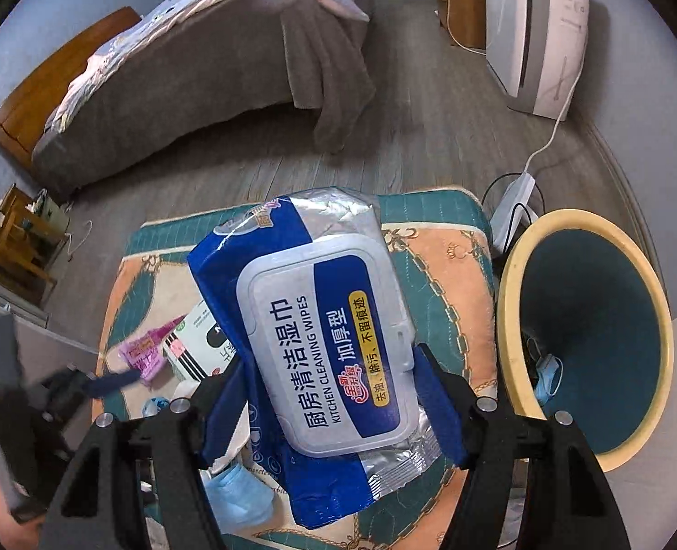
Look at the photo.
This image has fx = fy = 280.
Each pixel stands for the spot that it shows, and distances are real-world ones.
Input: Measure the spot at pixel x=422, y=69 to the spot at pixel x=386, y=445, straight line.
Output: approximately 1.206 m
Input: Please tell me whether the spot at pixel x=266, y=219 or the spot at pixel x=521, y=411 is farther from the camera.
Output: the spot at pixel x=521, y=411
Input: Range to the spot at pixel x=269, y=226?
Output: approximately 0.110 m
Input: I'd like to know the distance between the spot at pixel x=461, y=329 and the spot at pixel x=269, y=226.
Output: approximately 0.186 m
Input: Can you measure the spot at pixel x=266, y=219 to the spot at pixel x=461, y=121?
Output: approximately 0.809 m
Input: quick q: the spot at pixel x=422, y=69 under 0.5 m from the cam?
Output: nope
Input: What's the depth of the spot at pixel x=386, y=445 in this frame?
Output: approximately 0.108 m
